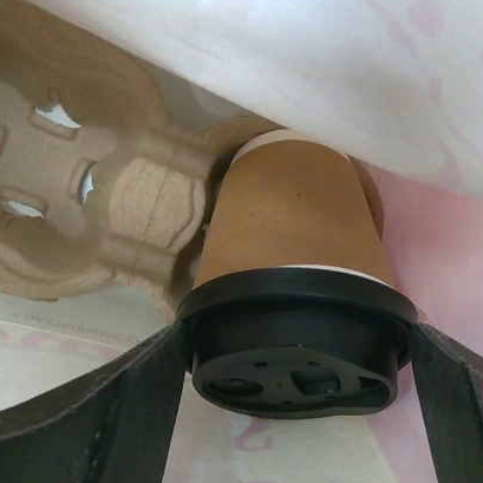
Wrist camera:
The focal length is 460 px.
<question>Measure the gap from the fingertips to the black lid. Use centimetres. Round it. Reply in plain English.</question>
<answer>The distance separating the black lid from the fingertips is 2 cm.</answer>
